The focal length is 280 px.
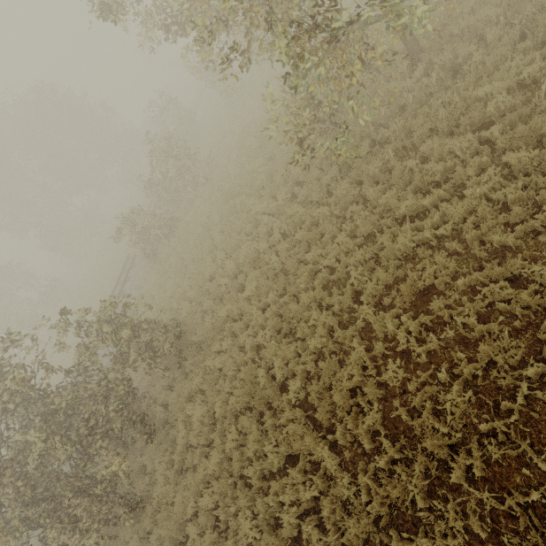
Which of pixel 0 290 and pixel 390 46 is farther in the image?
pixel 0 290

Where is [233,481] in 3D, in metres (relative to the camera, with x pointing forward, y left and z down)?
(7.34, 1.03, 5.41)

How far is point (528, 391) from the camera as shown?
4.09 meters

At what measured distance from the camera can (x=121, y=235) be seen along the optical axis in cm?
1671

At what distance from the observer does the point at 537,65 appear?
6.23 metres

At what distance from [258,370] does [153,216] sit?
1274cm

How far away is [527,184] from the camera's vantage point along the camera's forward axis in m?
5.61

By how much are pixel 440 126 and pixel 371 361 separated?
20.5ft

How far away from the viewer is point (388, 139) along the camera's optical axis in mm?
8345

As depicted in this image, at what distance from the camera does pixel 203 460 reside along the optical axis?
25.9ft

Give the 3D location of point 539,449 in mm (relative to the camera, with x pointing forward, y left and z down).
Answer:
(4051, -3863, 2551)

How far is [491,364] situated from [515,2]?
9.21 metres

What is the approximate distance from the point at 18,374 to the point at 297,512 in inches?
289

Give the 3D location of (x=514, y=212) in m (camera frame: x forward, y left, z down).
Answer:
(5.25, -4.52, -1.13)

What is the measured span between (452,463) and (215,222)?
1277cm

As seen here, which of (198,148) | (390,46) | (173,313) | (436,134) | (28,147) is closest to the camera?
(436,134)

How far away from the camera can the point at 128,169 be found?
30.5 m

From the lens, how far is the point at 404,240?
6.52 metres

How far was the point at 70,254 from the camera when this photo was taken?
32587 millimetres

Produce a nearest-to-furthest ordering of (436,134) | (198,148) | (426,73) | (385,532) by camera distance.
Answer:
(385,532)
(436,134)
(426,73)
(198,148)

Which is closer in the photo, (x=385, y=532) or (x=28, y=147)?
(x=385, y=532)

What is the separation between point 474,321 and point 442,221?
101 inches
